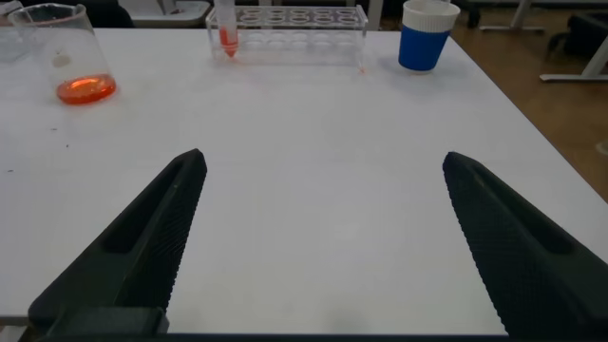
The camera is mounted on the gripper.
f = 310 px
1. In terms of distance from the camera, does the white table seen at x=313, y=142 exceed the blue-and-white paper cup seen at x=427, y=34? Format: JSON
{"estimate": false}
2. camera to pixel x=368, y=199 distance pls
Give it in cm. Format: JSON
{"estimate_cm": 30.1}
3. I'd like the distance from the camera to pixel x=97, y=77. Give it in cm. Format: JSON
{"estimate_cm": 40.5}
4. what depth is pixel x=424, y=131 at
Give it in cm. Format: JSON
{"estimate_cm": 38.1}
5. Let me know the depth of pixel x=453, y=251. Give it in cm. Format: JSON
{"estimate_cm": 26.1}
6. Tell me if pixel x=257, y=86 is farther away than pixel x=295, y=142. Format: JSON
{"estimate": true}
